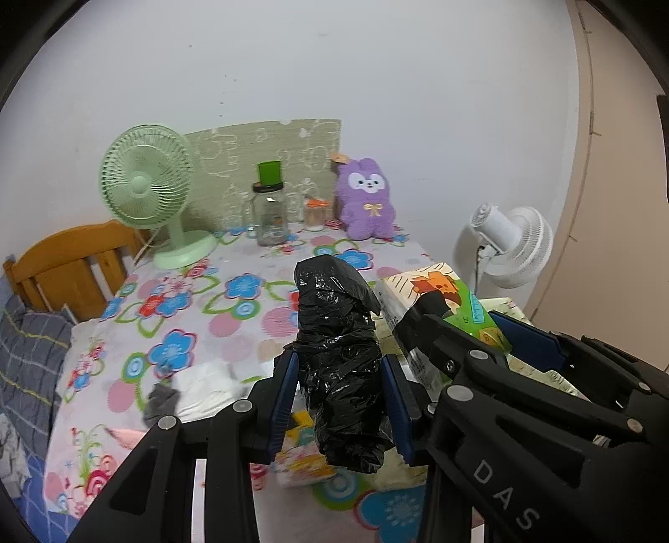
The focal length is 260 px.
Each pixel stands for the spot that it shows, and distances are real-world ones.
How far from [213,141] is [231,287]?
0.397 metres

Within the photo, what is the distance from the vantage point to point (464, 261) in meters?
0.912

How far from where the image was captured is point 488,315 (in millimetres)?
128

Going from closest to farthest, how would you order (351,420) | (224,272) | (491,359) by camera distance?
(491,359), (351,420), (224,272)

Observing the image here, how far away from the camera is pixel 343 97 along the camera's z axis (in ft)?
1.681

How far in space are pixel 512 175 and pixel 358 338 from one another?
993 millimetres

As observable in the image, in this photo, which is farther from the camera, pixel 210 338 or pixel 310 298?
pixel 210 338

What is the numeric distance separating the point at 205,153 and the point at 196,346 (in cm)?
49.3

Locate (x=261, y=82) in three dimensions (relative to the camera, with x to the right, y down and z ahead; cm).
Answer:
(-18.2, -50.9, 44.8)

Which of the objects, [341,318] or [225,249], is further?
[225,249]

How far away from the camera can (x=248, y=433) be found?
6.5cm

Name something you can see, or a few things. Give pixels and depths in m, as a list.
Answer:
- purple plush rabbit (366, 201): 0.570 m
- green lid (269, 173): 0.481 m
- small orange-topped jar (316, 213): 0.592 m
- green desk fan (146, 188): 0.342 m
- tablecloth (176, 309): 0.385 m

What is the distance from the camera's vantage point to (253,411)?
0.229ft

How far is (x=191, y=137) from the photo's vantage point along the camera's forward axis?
0.486 metres

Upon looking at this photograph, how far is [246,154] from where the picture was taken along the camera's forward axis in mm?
554

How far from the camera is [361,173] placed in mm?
586

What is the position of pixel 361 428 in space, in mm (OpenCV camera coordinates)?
(9, 53, 90)

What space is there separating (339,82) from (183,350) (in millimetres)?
672
